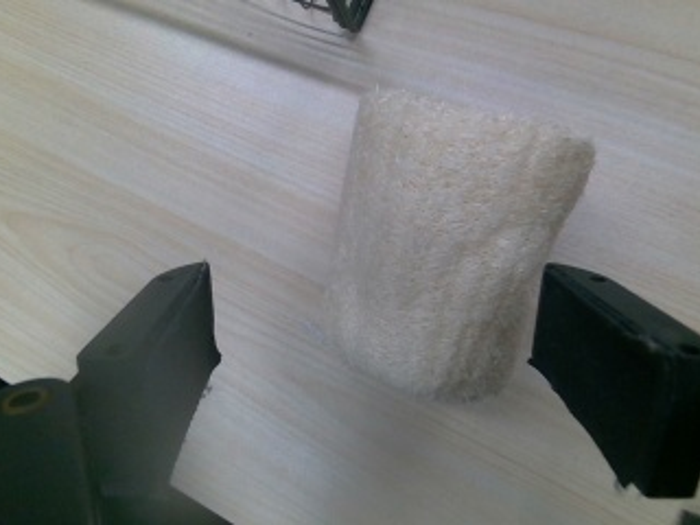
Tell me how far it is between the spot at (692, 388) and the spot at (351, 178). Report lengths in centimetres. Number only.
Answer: 9.0
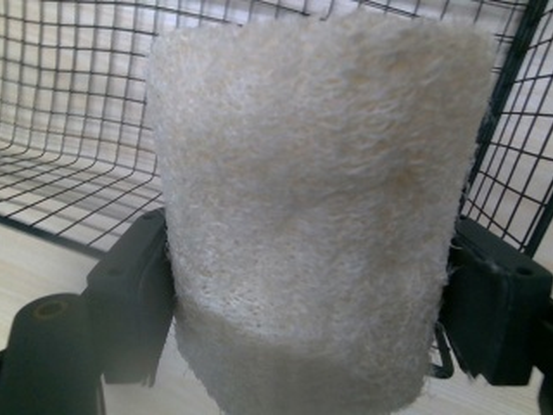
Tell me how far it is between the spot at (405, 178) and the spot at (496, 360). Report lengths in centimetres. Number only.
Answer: 4.2
